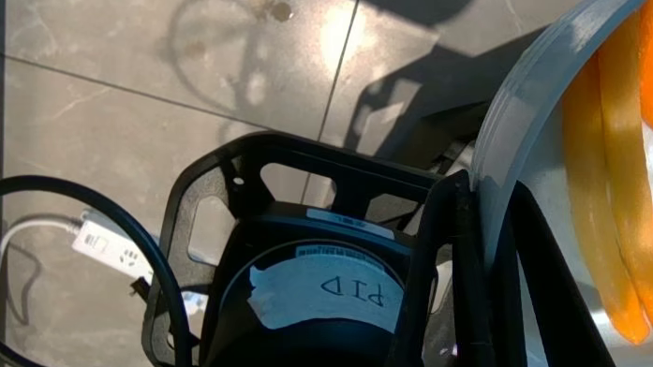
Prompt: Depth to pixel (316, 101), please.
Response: 78.4 cm

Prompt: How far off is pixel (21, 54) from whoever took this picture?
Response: 78.6 cm

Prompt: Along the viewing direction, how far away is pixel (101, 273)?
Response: 92.9 cm

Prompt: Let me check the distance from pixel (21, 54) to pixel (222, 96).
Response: 23.0 cm

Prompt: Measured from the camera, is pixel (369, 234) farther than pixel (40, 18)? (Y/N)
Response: N

